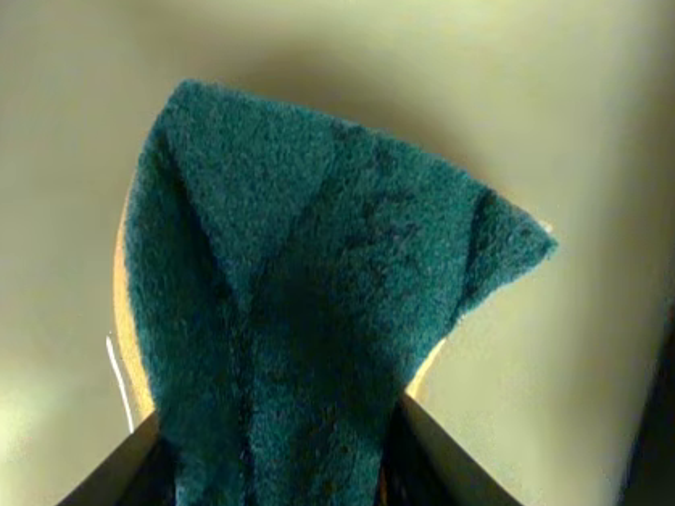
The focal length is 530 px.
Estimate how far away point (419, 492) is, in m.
0.065
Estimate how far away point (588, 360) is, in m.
0.113
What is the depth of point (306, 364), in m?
0.089
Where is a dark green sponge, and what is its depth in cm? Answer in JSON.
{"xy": [290, 318], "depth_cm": 9.0}
